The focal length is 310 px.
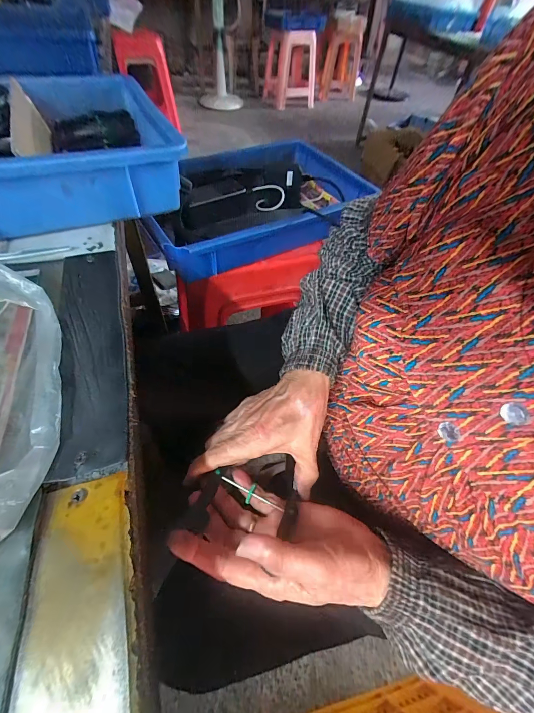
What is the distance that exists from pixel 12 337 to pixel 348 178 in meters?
0.659

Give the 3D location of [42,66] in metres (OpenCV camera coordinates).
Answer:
(-0.625, -0.805, 0.849)

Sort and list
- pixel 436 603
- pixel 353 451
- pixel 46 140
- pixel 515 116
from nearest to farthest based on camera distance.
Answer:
pixel 515 116
pixel 436 603
pixel 353 451
pixel 46 140

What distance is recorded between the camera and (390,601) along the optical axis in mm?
212

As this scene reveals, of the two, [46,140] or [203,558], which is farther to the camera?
[46,140]

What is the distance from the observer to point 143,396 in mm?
473

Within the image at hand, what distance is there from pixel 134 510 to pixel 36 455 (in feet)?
0.219

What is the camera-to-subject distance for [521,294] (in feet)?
0.545

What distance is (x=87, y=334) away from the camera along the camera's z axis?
0.830 feet

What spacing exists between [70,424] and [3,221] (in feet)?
0.881

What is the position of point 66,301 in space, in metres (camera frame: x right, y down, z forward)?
(-0.178, -0.049, 0.270)

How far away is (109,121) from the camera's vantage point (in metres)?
0.504

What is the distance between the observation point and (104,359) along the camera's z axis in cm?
24.0

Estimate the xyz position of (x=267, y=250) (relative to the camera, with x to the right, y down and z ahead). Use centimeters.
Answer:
(0.1, -18.9, 54.8)

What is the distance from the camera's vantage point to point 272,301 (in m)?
0.632

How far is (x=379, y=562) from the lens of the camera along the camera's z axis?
0.720ft

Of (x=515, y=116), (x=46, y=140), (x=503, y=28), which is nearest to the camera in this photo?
(x=515, y=116)

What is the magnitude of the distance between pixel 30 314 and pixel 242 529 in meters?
0.258

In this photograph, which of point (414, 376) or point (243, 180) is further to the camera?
point (243, 180)

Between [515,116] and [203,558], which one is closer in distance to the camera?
[515,116]

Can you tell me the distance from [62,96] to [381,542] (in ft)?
4.462

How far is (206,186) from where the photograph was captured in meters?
0.607

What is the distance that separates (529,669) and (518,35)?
1.264 feet
